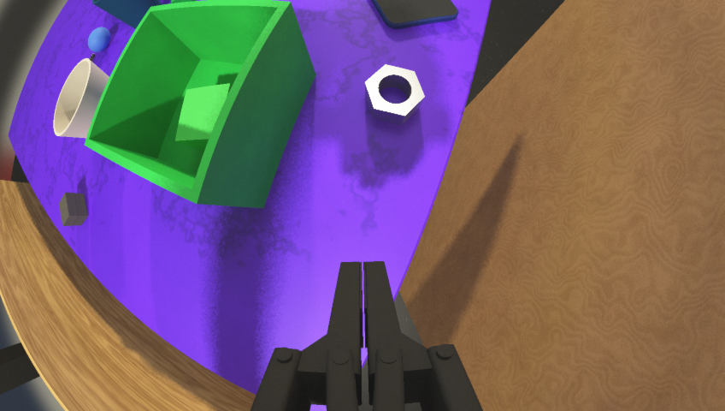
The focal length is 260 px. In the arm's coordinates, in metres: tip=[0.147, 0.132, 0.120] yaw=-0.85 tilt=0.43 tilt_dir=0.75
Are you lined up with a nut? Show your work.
Nut: at (397, 81)
Where the gripper would land: (363, 254)
Error right in the picture ≈ 0.028 m
Error up in the picture ≈ 0.131 m
Picture right, in the arm's axes = (cos(yaw), sin(yaw)) = (cos(-0.85), sin(-0.85)) = (0.660, -0.751)
Picture up, in the arm's axes = (-sin(yaw), cos(yaw)) = (0.751, 0.660)
Move = error right × picture right + error up × picture up = 0.028 × (0.660, -0.751) + 0.131 × (0.751, 0.660) = (0.117, 0.065) m
Goal = tip + move = (0.147, 0.132) + (0.117, 0.065) = (0.264, 0.197) m
Length of the move = √(0.117² + 0.065²) = 0.134 m
Lined up (within 0.02 m)? 0.134 ≥ 0.02, so no
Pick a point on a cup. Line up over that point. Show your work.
Cup: at (90, 102)
Where the gripper would land: (363, 254)
Error right in the picture ≈ -0.243 m
Error up in the picture ≈ 0.131 m
Picture right, in the arm's axes = (cos(yaw), sin(yaw)) = (cos(-0.85), sin(-0.85)) = (0.660, -0.751)
Picture up, in the arm's axes = (-sin(yaw), cos(yaw)) = (0.751, 0.660)
Move = error right × picture right + error up × picture up = -0.243 × (0.660, -0.751) + 0.131 × (0.751, 0.660) = (-0.062, 0.269) m
Goal = tip + move = (0.147, 0.132) + (-0.062, 0.269) = (0.085, 0.401) m
Length of the move = √((-0.062)² + 0.269²) = 0.276 m
Lined up to begin with (within 0.02 m)? 0.276 ≥ 0.02, so no
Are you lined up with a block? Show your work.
Block: at (200, 115)
Where the gripper would land: (363, 254)
Error right in the picture ≈ -0.112 m
Error up in the picture ≈ 0.100 m
Picture right, in the arm's axes = (cos(yaw), sin(yaw)) = (cos(-0.85), sin(-0.85)) = (0.660, -0.751)
Picture up, in the arm's axes = (-sin(yaw), cos(yaw)) = (0.751, 0.660)
Move = error right × picture right + error up × picture up = -0.112 × (0.660, -0.751) + 0.100 × (0.751, 0.660) = (0.001, 0.150) m
Goal = tip + move = (0.147, 0.132) + (0.001, 0.150) = (0.148, 0.282) m
Length of the move = √(0.001² + 0.150²) = 0.150 m
Lined up (within 0.02 m)? 0.150 ≥ 0.02, so no
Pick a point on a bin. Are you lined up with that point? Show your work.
Bin: at (201, 59)
Where the gripper would land: (363, 254)
Error right in the picture ≈ -0.157 m
Error up in the picture ≈ 0.183 m
Picture right, in the arm's axes = (cos(yaw), sin(yaw)) = (cos(-0.85), sin(-0.85)) = (0.660, -0.751)
Picture up, in the arm's axes = (-sin(yaw), cos(yaw)) = (0.751, 0.660)
Move = error right × picture right + error up × picture up = -0.157 × (0.660, -0.751) + 0.183 × (0.751, 0.660) = (0.034, 0.239) m
Goal = tip + move = (0.147, 0.132) + (0.034, 0.239) = (0.181, 0.371) m
Length of the move = √(0.034² + 0.239²) = 0.241 m
Lined up (within 0.02 m)? 0.241 ≥ 0.02, so no
